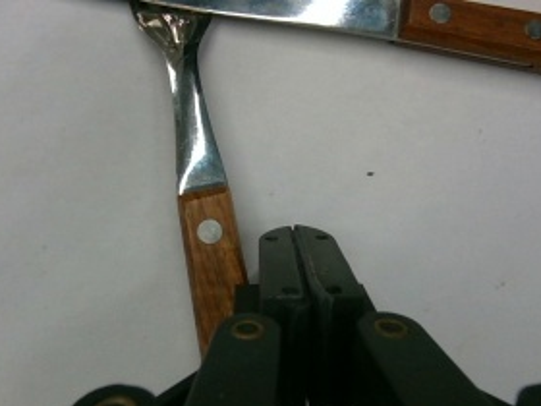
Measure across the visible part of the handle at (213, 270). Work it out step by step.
Physical span ≈ 1.2 cm
Opposite edges: (190, 274), (243, 266)
Span in the image = √((243 − 190)² + (274 − 266)²) = 54 px
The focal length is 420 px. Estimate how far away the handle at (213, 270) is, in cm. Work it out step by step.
Distance = focal length × physical span ÷ span in the image = 420 × 1.2 ÷ 54 = 9.3 cm
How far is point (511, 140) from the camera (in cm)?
12.3
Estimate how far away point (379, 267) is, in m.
0.115
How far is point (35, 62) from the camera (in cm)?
11.8
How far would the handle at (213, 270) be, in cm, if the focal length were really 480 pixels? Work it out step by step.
Distance = focal length × physical span ÷ span in the image = 480 × 1.2 ÷ 54 = 10.7 cm
